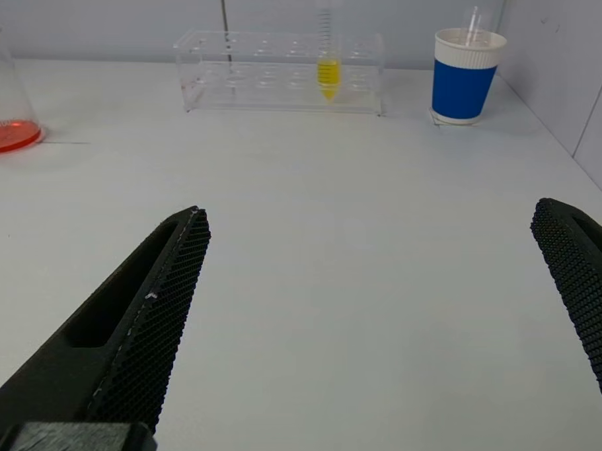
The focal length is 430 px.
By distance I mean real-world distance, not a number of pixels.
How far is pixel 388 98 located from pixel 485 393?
16.54 inches

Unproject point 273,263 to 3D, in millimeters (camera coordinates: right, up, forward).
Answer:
(-19, -27, 312)

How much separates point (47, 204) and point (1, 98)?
0.138m

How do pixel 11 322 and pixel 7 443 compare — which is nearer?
pixel 7 443

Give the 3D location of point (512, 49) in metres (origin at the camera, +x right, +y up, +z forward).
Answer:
(0.299, 0.249, 0.586)

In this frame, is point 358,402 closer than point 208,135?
Yes

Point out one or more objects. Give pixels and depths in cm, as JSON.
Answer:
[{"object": "yellow test tube", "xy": [328, 72], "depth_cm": 49.9}]

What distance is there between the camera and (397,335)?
0.839 ft

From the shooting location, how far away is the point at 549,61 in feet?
1.570

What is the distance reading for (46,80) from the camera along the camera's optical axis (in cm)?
62.0

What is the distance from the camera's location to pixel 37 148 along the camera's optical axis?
0.459 metres

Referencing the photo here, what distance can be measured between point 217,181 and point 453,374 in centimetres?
26.4

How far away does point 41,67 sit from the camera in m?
0.666

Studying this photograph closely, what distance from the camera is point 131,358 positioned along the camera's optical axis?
8.1 cm

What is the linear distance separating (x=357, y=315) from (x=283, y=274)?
62 mm

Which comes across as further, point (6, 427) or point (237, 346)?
point (237, 346)

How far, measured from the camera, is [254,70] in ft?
1.987

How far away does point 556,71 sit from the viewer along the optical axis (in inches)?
18.27
